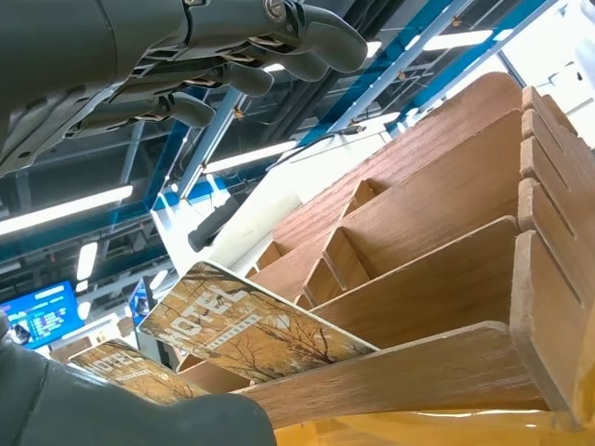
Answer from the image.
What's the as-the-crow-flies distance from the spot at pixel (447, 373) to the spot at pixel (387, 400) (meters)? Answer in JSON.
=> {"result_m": 0.019}
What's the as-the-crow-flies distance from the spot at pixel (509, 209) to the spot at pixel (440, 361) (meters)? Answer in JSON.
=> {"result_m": 0.098}
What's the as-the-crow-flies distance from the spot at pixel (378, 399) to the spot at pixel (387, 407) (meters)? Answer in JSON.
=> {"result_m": 0.003}
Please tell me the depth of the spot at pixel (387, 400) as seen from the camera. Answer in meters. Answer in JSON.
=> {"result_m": 0.101}
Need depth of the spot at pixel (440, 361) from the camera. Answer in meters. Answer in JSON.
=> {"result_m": 0.089}
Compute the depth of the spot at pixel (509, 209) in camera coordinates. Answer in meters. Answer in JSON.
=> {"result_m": 0.164}
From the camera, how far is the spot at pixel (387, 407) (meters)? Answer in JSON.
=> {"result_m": 0.101}
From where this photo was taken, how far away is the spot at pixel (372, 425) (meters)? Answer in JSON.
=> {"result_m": 0.105}
